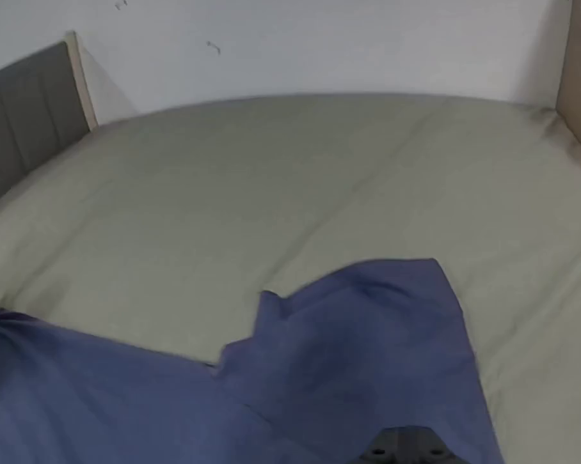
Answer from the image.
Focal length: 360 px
How far is pixel (x=83, y=262) from where the picture was taken?

447 mm

How far is pixel (x=570, y=448) from where the picture was taken?

149 mm

How far is pixel (x=144, y=381) from where the picture was taken?

271 mm

How far is pixel (x=455, y=339) from where the picture was taken?

237 mm

How far is pixel (x=329, y=61) from where the picture was taken?

902 mm

How far is pixel (x=382, y=32) from where the picture was taken?

813 mm

